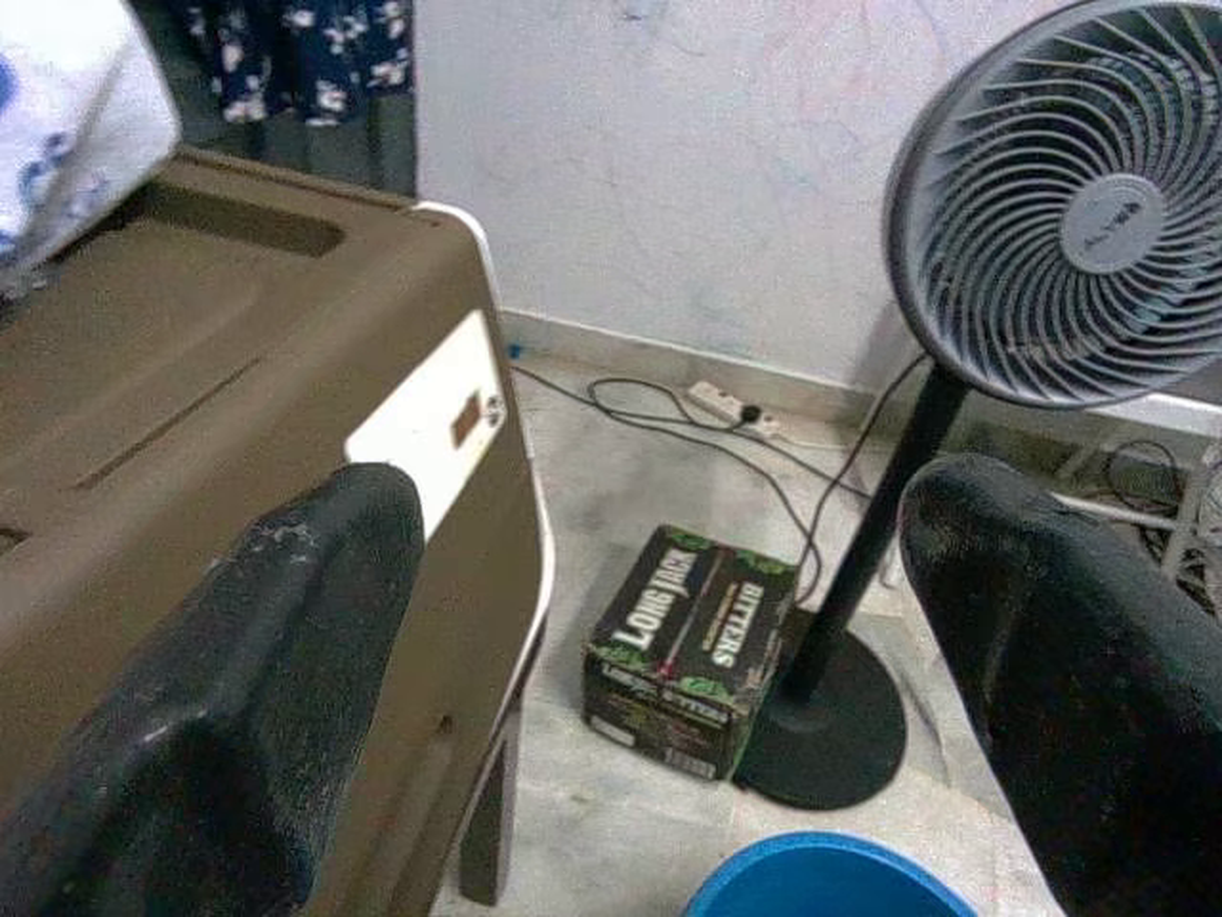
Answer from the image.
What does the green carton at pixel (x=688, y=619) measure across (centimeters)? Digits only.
20.2
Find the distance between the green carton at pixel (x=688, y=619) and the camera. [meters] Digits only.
0.893
